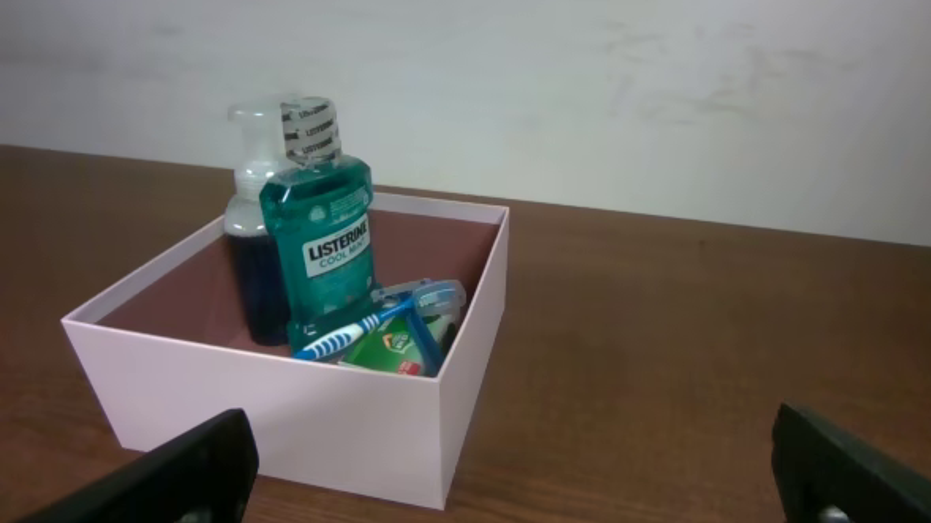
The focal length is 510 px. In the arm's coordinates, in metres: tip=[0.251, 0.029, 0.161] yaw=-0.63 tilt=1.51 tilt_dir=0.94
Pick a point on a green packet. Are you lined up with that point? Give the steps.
Green packet: pixel (384, 353)
Where the gripper would land if it went straight down: below the image
Gap right in the image: about -0.072 m
Gap up in the image: about 0.199 m
Image right, in the arm's axes = (cos(yaw), sin(yaw)) = (cos(-0.63), sin(-0.63)) = (0.808, -0.589)
Image up, in the arm's axes = (-sin(yaw), cos(yaw)) = (0.589, 0.808)
Move = gap right * image right + gap up * image up = -0.072 * (0.808, -0.589) + 0.199 * (0.589, 0.808) = (0.059, 0.203) m
New position = tip + move = (0.251, 0.029) + (0.059, 0.203) = (0.310, 0.232) m
Length of the move = sqrt(0.059^2 + 0.203^2) = 0.211 m
Lined up (within 0.02 m)? 0.211 >= 0.02, so no
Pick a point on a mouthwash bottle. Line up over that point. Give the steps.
Mouthwash bottle: pixel (313, 196)
Where the gripper would land if it went straight down: below the image
Gap right in the image: about -0.113 m
Gap up in the image: about 0.220 m
Image right, in the arm's axes = (cos(yaw), sin(yaw)) = (cos(-0.63), sin(-0.63)) = (0.808, -0.589)
Image up, in the arm's axes = (-sin(yaw), cos(yaw)) = (0.589, 0.808)
Move = gap right * image right + gap up * image up = -0.113 * (0.808, -0.589) + 0.220 * (0.589, 0.808) = (0.038, 0.244) m
New position = tip + move = (0.251, 0.029) + (0.038, 0.244) = (0.289, 0.273) m
Length of the move = sqrt(0.038^2 + 0.244^2) = 0.247 m
Lined up to begin with (within 0.02 m)? 0.247 >= 0.02, so no
